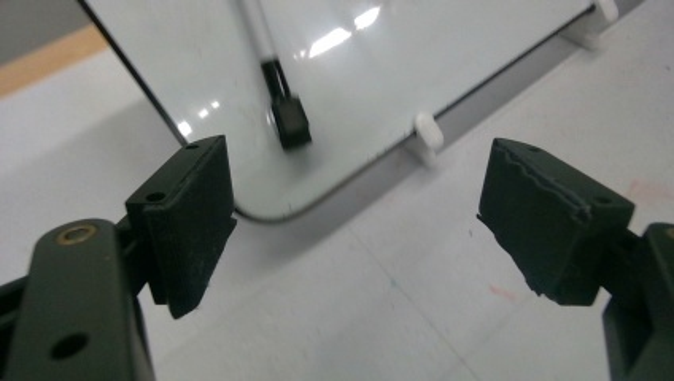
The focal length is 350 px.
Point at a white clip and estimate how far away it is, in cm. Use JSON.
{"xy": [429, 142], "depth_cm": 20.1}
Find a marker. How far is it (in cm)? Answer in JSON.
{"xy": [291, 119], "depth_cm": 16.9}
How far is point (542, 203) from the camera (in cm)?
7.9
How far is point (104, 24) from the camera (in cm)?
15.4
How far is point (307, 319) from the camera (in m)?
0.19
